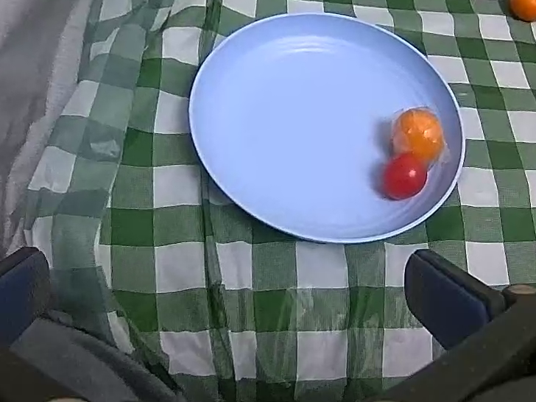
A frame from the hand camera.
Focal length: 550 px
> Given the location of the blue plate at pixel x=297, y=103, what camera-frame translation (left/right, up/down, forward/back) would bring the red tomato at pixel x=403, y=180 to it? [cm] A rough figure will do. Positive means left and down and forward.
+7, -5, +6
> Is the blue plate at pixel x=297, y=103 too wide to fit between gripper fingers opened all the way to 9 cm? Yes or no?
yes
